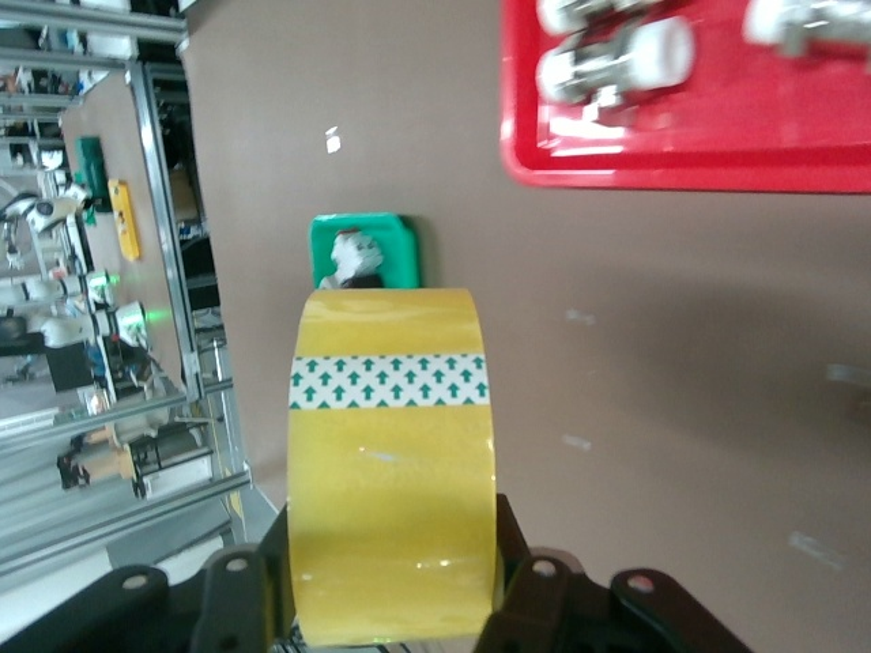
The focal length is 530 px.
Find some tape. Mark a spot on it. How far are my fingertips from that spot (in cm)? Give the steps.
Where the fingertips would meet: at (404, 520), depth ≈ 16.4 cm
Tape: at (388, 450), depth ≈ 12.9 cm
Forward = object depth - fingertip depth = 12.9 - 16.4 = -3.5 cm
Right of the fingertips ≈ -0.2 cm
Down from the fingertips ≈ -3.0 cm
Distance = √(forward² + right² + down²) = √((-3.5)² + (-0.2)² + (-3.0)²) = 4.6 cm
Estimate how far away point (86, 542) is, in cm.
129.4
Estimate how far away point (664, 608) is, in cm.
9.9
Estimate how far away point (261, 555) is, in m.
0.121
